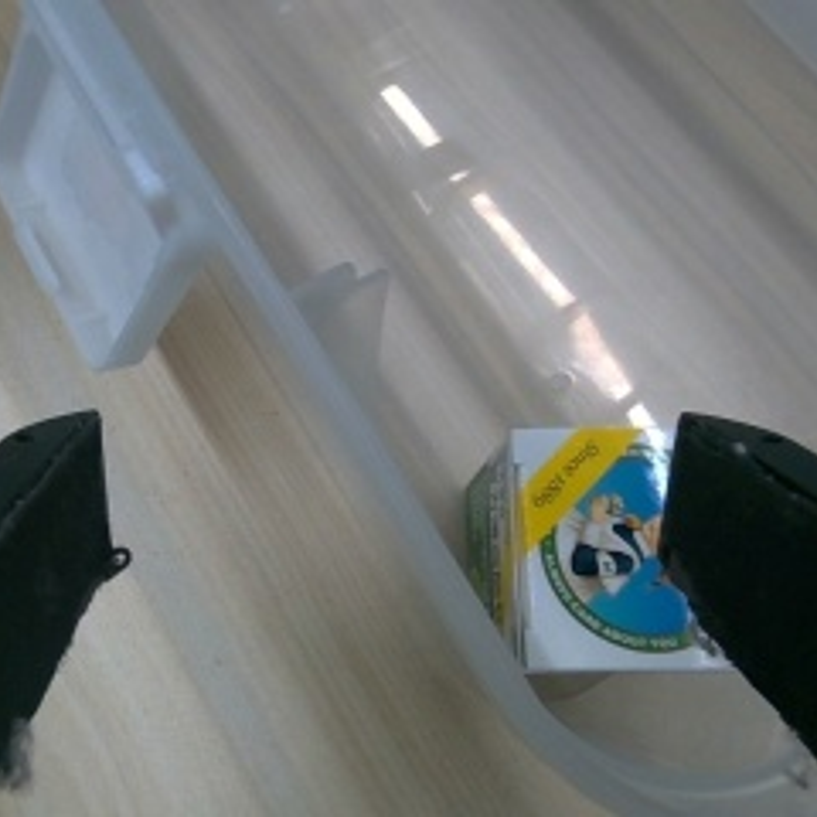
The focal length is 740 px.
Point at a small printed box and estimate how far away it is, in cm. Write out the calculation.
Location: (587, 607)
Edge pixels: (593, 428), (598, 670)
Size in pixels = sqrt((598 - 593)^2 + (670 - 428)^2) = 242 px
Actual size ≈ 4.4 cm
Distance = focal length * actual size / size in pixels = 740 * 4.4 / 242 = 13.5 cm
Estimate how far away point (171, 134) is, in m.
0.130
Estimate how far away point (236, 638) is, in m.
0.199
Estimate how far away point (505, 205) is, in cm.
23.4
